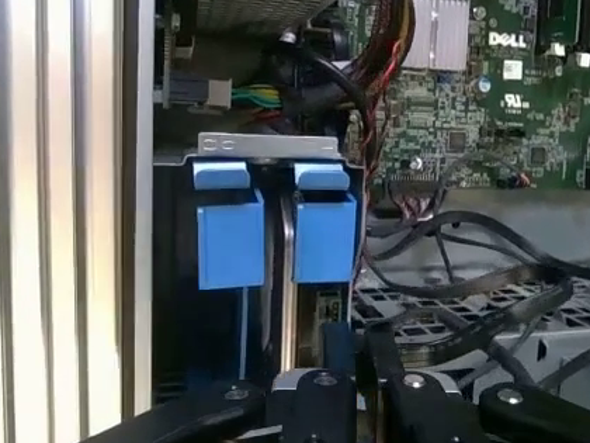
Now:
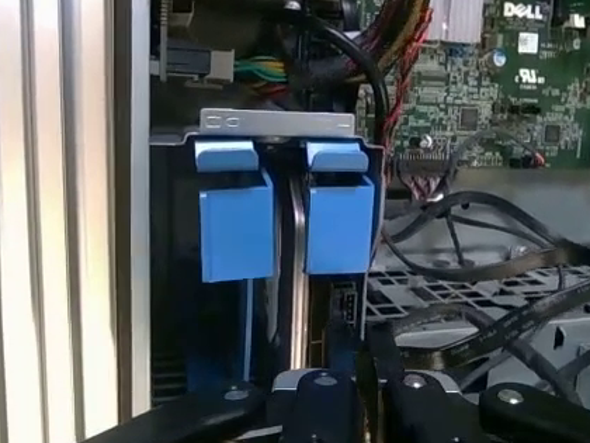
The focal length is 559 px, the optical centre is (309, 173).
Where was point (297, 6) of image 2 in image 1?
[292, 37]
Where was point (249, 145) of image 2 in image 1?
[242, 165]
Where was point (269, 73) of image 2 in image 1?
[264, 100]
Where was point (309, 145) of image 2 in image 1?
[296, 166]
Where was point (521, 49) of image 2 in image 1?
[506, 76]
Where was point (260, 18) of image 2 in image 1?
[259, 49]
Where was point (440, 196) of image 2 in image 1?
[430, 215]
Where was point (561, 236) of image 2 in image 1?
[547, 254]
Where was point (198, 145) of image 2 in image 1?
[196, 165]
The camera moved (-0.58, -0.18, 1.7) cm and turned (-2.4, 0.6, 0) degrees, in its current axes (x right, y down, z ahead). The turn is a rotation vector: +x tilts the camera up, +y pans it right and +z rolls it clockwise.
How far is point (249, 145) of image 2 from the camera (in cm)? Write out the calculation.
In image 1: (242, 165)
Lens distortion: small
With the camera's turn undone = (242, 165) rotated by (2.4, -0.6, 0) degrees = (236, 142)
Disparity in x = 236 - 249 = -13 px
Pixels from centre = 236 - 309 = -73 px
Depth = (focal length × move right - pixels from centre × move ahead) / disparity = (559 × (-0.58) - (-73) × 1.7) / (-13) = (-324.22 - (-124.1)) / (-13) = -200.12 / (-13) = 15.4 cm
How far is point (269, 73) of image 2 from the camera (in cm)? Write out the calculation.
In image 1: (264, 100)
Lens distortion: small
With the camera's turn undone = (264, 100) rotated by (2.4, -0.6, 0) degrees = (258, 76)
Disparity in x = 258 - 269 = -11 px
Pixels from centre = 258 - 309 = -51 px
Depth = (focal length × move right - pixels from centre × move ahead) / disparity = (559 × (-0.58) - (-51) × 1.7) / (-11) = (-324.22 - (-86.7)) / (-11) = -237.52 / (-11) = 21.6 cm
